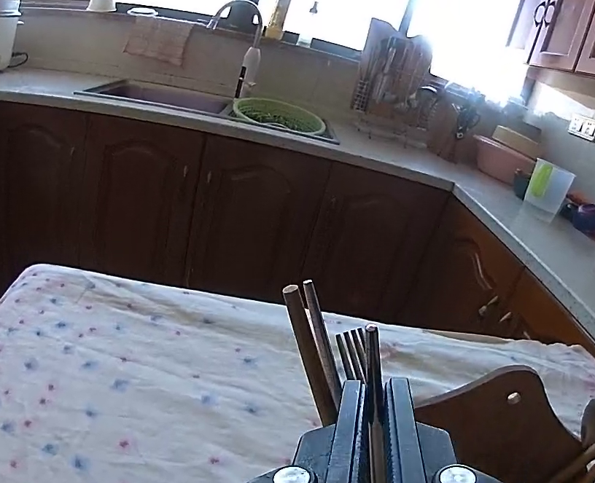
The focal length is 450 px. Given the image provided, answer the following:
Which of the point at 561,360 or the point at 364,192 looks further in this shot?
the point at 364,192

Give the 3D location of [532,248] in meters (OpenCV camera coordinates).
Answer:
(0.484, 0.009, 0.844)

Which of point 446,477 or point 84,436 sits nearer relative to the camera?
point 446,477

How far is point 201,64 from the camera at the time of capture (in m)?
1.574

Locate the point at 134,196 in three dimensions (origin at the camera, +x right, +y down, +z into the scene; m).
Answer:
(-0.467, -0.133, 1.224)

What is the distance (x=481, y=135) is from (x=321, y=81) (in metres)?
0.656

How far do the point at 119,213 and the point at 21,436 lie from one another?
3.419 ft

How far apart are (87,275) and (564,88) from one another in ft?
6.031

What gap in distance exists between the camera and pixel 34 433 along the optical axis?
27.7 cm

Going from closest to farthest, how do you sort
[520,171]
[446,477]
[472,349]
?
1. [446,477]
2. [472,349]
3. [520,171]

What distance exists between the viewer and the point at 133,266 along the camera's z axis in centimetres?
130.9

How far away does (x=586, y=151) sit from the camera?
1378 mm

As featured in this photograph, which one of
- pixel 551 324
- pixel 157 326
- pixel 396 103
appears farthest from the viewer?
pixel 396 103

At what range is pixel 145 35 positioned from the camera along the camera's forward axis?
1523 millimetres

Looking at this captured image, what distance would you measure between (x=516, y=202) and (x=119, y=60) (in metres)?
1.511

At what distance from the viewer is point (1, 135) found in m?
1.119

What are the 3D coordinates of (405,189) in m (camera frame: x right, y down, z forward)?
(0.301, -0.151, 1.247)

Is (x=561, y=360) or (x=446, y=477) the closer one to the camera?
(x=446, y=477)

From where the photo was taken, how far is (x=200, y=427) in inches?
13.05

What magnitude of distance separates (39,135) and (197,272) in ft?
2.110

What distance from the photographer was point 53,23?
149.8cm

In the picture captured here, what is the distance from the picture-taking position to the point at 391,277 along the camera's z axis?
1359 millimetres

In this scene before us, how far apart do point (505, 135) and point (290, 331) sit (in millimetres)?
1441
